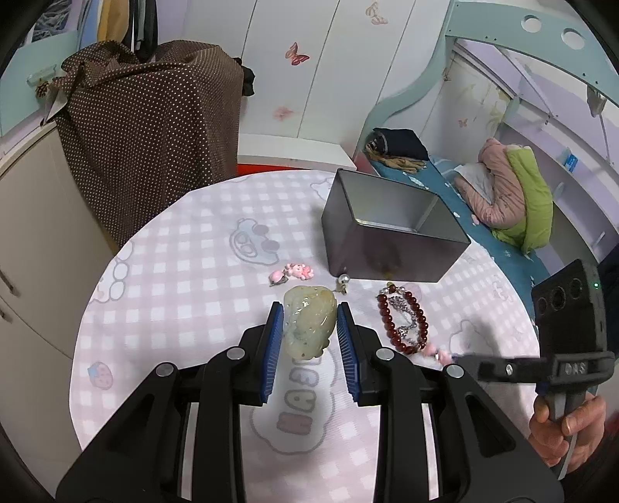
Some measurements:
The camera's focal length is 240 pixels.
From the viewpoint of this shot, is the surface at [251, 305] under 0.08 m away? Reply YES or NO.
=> NO
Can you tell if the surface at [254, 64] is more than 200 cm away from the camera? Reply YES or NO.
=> NO
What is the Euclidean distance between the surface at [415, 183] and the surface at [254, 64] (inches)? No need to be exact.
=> 41 in
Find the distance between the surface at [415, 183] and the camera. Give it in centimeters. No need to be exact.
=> 113 cm
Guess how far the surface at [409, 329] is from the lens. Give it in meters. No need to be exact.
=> 0.20 m
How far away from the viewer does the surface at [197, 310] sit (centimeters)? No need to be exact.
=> 17 cm
